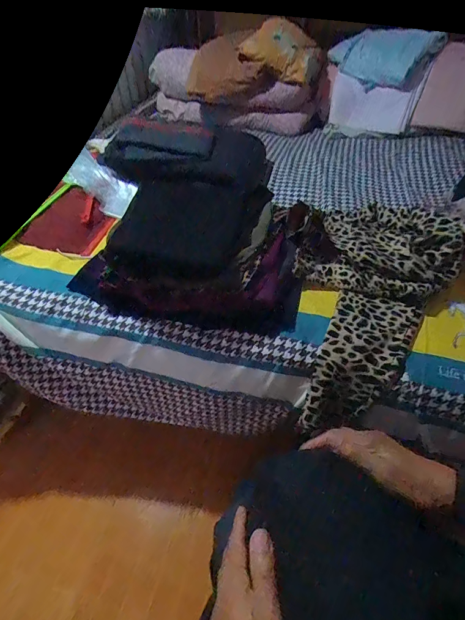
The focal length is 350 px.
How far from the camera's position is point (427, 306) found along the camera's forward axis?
0.713m

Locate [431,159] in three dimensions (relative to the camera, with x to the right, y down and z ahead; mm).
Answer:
(716, -543, 1259)

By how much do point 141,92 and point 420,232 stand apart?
123.4cm

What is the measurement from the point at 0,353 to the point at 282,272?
65.1cm

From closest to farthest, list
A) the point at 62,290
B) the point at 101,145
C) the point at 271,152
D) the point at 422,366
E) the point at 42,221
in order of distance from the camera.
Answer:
the point at 422,366 < the point at 62,290 < the point at 42,221 < the point at 101,145 < the point at 271,152

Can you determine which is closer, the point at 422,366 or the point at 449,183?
the point at 422,366

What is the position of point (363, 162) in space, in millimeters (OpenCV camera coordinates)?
(465, -521, 1239)

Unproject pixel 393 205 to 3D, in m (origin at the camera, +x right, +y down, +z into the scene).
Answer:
(0.478, -0.311, 1.037)

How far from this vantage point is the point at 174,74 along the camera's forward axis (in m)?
1.228

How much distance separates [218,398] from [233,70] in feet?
3.450

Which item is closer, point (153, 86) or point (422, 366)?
point (422, 366)

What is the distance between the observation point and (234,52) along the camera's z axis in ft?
3.630

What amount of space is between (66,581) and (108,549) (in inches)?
4.35

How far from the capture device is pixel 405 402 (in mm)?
647

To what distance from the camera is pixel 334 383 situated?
65.3 cm

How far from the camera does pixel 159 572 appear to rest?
865 millimetres

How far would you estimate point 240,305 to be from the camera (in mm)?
688

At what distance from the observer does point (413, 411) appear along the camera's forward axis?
2.126ft

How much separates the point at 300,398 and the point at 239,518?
1.071 feet

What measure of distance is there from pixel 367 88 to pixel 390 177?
0.300 metres

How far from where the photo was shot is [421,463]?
0.386 m

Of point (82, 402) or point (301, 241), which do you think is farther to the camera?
point (82, 402)

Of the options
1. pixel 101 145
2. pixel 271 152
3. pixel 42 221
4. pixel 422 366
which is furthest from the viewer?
pixel 271 152
